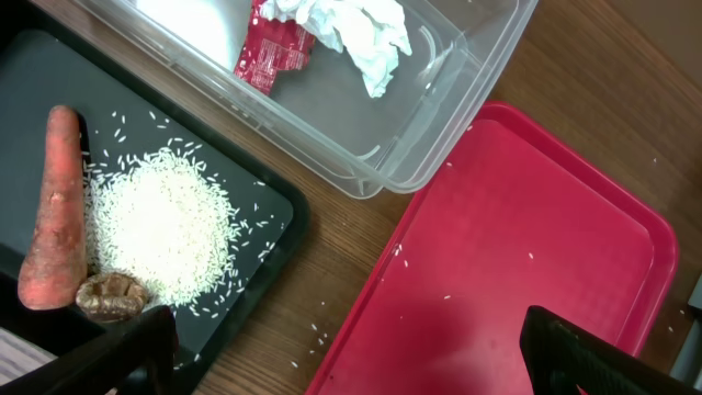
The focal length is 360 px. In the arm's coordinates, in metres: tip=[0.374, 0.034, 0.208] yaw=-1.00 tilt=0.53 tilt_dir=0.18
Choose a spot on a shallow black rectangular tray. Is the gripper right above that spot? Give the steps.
Shallow black rectangular tray: at (49, 78)
Going straight down, the gripper lands at: (297, 244)
Offset right in the image ≈ -0.189 m
Offset up in the image ≈ 0.130 m
Image right, in the arm's axes = (cos(yaw), sin(yaw)) = (cos(-1.00), sin(-1.00)) = (0.540, -0.841)
Image up, in the arm's axes = (-sin(yaw), cos(yaw)) = (0.841, 0.540)
Move = offset right × image right + offset up × image up = -0.189 × (0.540, -0.841) + 0.130 × (0.841, 0.540) = (0.007, 0.229) m
Target = tip + move = (0.374, 0.034) + (0.007, 0.229) = (0.381, 0.263) m
Distance to move = √(0.007² + 0.229²) = 0.229 m
Lined up (within 0.02 m)? 0.229 ≥ 0.02, so no
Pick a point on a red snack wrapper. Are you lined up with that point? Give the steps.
Red snack wrapper: at (279, 43)
Going straight down, the gripper lands at: (297, 244)
Offset right in the image ≈ -0.017 m
Offset up in the image ≈ 0.163 m
Image right, in the arm's axes = (cos(yaw), sin(yaw)) = (cos(-1.00), sin(-1.00)) = (0.540, -0.841)
Image up, in the arm's axes = (-sin(yaw), cos(yaw)) = (0.841, 0.540)
Move = offset right × image right + offset up × image up = -0.017 × (0.540, -0.841) + 0.163 × (0.841, 0.540) = (0.128, 0.102) m
Target = tip + move = (0.374, 0.034) + (0.128, 0.102) = (0.502, 0.136) m
Distance to move = √(0.128² + 0.102²) = 0.164 m
Lined up (within 0.02 m)? 0.164 ≥ 0.02, so no
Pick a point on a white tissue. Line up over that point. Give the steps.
White tissue: at (359, 25)
Going straight down, the gripper lands at: (297, 244)
Offset right in the image ≈ 0.047 m
Offset up in the image ≈ 0.180 m
Image right, in the arm's axes = (cos(yaw), sin(yaw)) = (cos(-1.00), sin(-1.00)) = (0.540, -0.841)
Image up, in the arm's axes = (-sin(yaw), cos(yaw)) = (0.841, 0.540)
Move = offset right × image right + offset up × image up = 0.047 × (0.540, -0.841) + 0.180 × (0.841, 0.540) = (0.177, 0.058) m
Target = tip + move = (0.374, 0.034) + (0.177, 0.058) = (0.551, 0.092) m
Distance to move = √(0.177² + 0.058²) = 0.186 m
Lined up before the move (within 0.02 m)? 0.186 ≥ 0.02, so no
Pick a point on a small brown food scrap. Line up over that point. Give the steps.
Small brown food scrap: at (111, 297)
Going straight down, the gripper lands at: (297, 244)
Offset right in the image ≈ -0.133 m
Offset up in the image ≈ -0.033 m
Image right, in the arm's axes = (cos(yaw), sin(yaw)) = (cos(-1.00), sin(-1.00)) = (0.540, -0.841)
Image up, in the arm's axes = (-sin(yaw), cos(yaw)) = (0.841, 0.540)
Move = offset right × image right + offset up × image up = -0.133 × (0.540, -0.841) + (-0.033) × (0.841, 0.540) = (-0.100, 0.094) m
Target = tip + move = (0.374, 0.034) + (-0.100, 0.094) = (0.274, 0.128) m
Distance to move = √((-0.100)² + 0.094²) = 0.137 m
Lined up before the move (within 0.02 m)? 0.137 ≥ 0.02, so no
